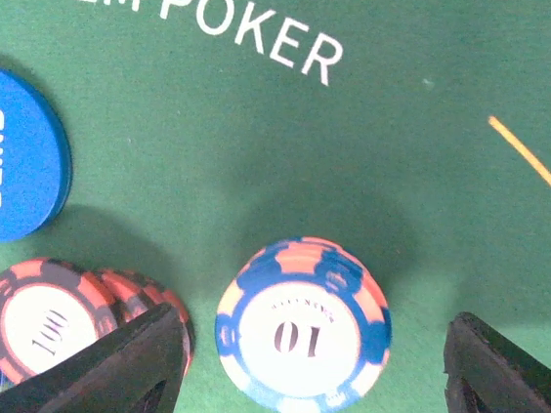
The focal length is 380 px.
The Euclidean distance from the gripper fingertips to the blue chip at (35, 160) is 3 inches.
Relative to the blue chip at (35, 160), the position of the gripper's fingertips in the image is lower.
